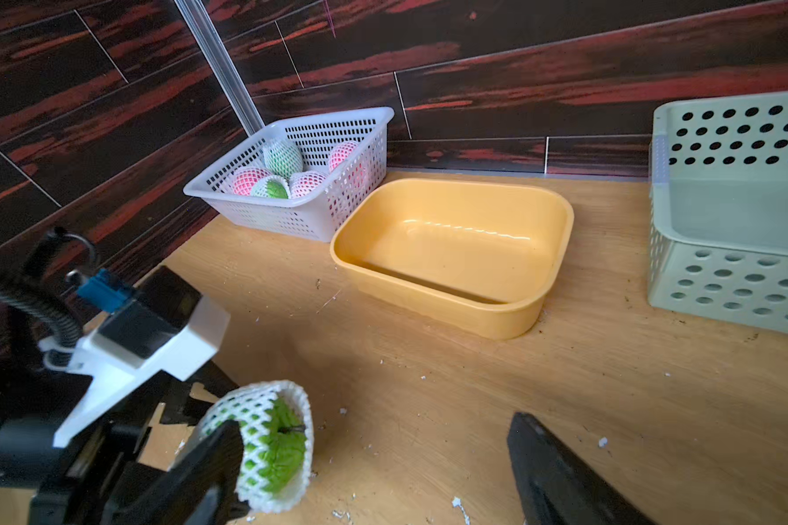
[request] Does the yellow tub near [455, 249] lie left or right of the jaws?
[reply] Right.
[request] What's the sideways correction so the jaws line up with the white basket near [310, 216]?
[reply] Left by 8.7 centimeters.
[request] In the direction the gripper is pointing, how far off is the yellow tub near [455, 249]?
[reply] ~28.2 centimeters.
[request] gripper pushed 20 centimeters where it points... still short of the white basket near [310, 216]? Write 1 for yes and 0 for no.
[reply] 1
